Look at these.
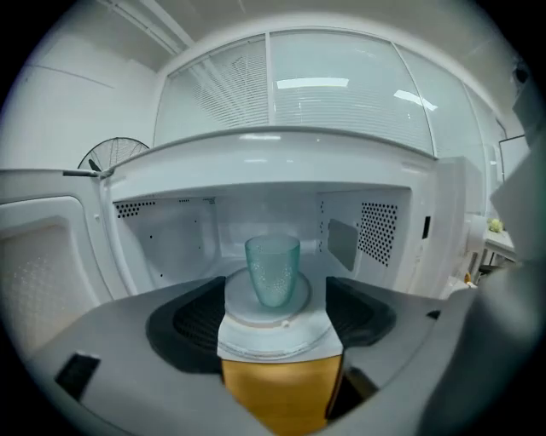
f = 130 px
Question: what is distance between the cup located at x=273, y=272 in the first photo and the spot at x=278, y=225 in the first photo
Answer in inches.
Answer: 8 inches

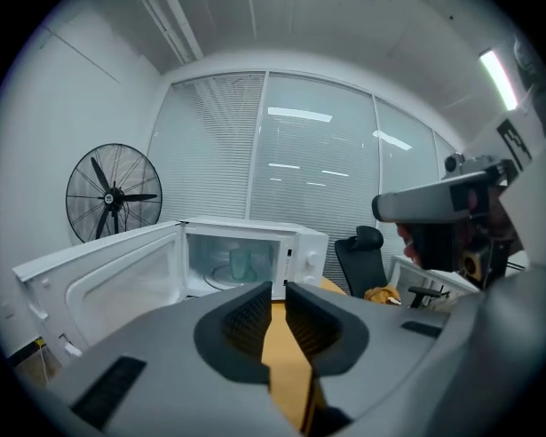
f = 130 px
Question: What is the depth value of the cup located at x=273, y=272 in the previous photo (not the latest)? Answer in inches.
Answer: 6 inches

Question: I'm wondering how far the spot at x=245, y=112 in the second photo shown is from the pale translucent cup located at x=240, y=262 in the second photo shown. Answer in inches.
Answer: 46 inches

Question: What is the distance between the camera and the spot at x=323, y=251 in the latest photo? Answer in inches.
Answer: 15 inches

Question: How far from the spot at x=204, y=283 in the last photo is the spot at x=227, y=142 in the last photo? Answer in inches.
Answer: 40 inches

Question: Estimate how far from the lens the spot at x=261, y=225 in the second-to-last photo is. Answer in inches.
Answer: 13 inches

